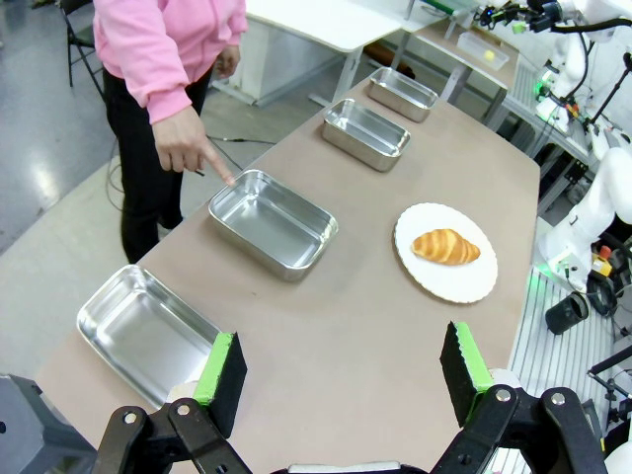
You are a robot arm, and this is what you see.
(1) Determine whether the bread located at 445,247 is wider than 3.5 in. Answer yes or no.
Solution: no
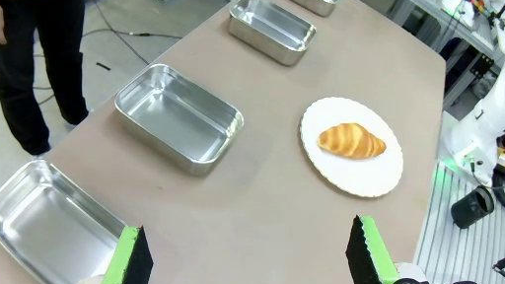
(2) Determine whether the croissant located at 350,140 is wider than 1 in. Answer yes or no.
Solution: yes
